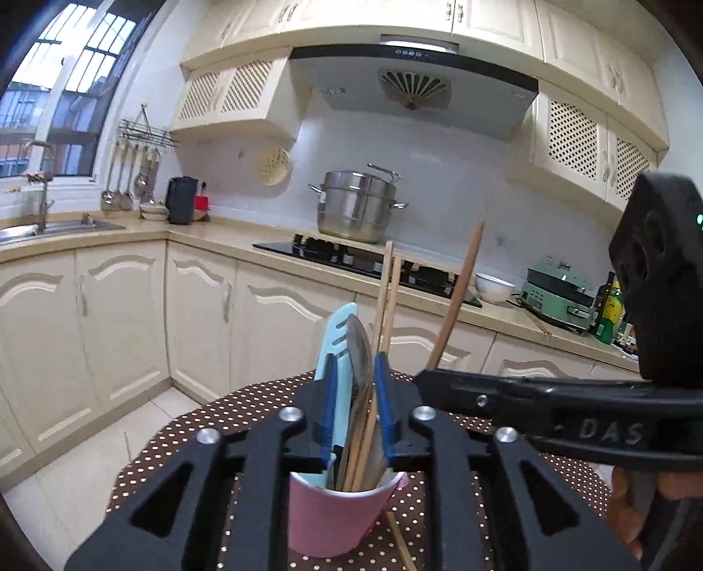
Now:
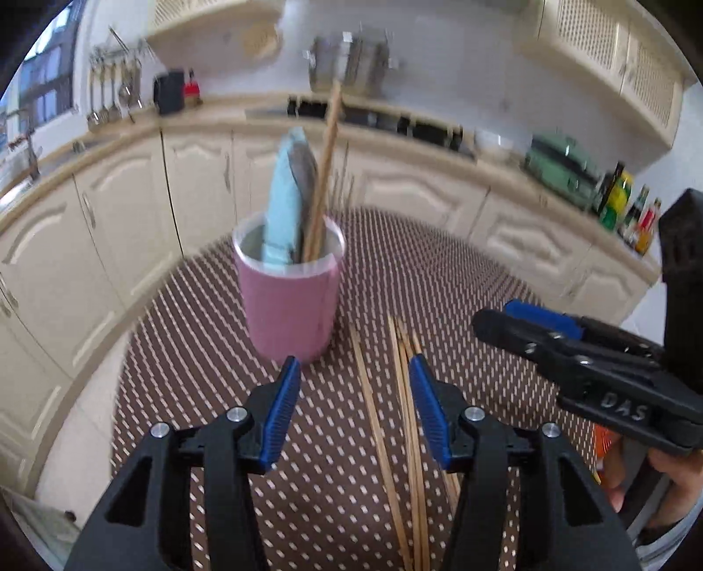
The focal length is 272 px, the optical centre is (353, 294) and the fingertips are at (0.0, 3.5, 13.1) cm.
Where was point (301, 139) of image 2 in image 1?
[352, 312]
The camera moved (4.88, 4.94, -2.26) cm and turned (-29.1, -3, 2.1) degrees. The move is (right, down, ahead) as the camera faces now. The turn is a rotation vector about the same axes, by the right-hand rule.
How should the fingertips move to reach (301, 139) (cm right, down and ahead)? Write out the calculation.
In image 1: (352, 312)
Lens distortion: too large to triangulate
Depth by eye ≈ 19.2 cm
Right of the camera ≈ -4.3 cm
Down from the camera ≈ -12.6 cm
From the fingertips = (right, down, depth) − fingertips = (-4.3, -12.6, 19.2) − (0.0, 3.5, 13.1) = (-4.3, -16.1, 6.1) cm
Between the fingers? no
